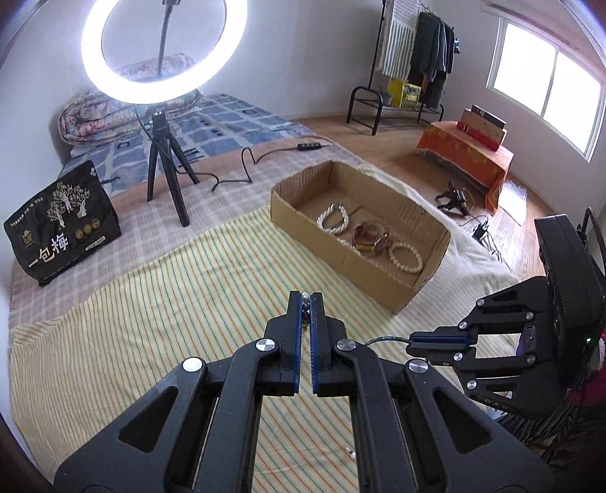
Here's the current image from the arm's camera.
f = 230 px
Pixel [425, 247] sits 0.375 m from the camera.
From the lens, pixel [313, 237] is about 0.322 m away.
Ranking pixel [386, 312] and pixel [464, 223] by depth, the farther comes out as pixel [464, 223].
Pixel [225, 255] has a depth from the camera of 0.327 m.
